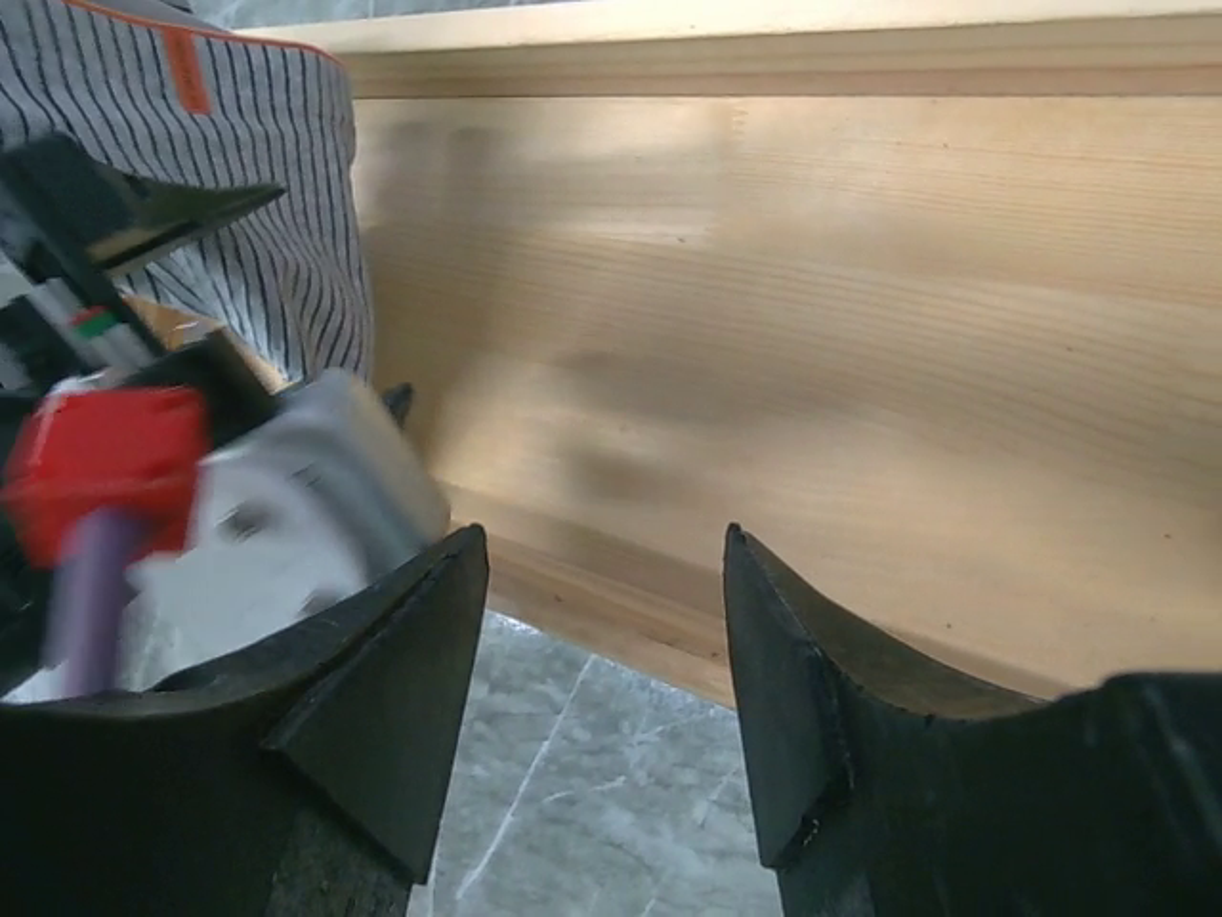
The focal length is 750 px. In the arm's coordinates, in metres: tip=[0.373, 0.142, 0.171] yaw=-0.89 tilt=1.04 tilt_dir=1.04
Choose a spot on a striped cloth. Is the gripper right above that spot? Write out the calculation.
Striped cloth: pixel (167, 96)
Where the gripper would land: (821, 527)
Gap right in the picture: about -0.189 m
Gap up in the picture: about 0.152 m
Picture right, in the arm's axes = (cos(yaw), sin(yaw)) = (cos(-0.89), sin(-0.89)) = (0.629, -0.777)
Picture up, in the arm's axes = (-sin(yaw), cos(yaw)) = (0.777, 0.629)
Move = gap right * picture right + gap up * picture up = -0.189 * (0.629, -0.777) + 0.152 * (0.777, 0.629) = (-0.001, 0.242) m
New position = tip + move = (0.373, 0.142) + (-0.001, 0.242) = (0.372, 0.384) m
Distance to move = sqrt((-0.001)^2 + 0.242^2) = 0.242 m
Lined up (within 0.02 m)? 0.242 >= 0.02, so no
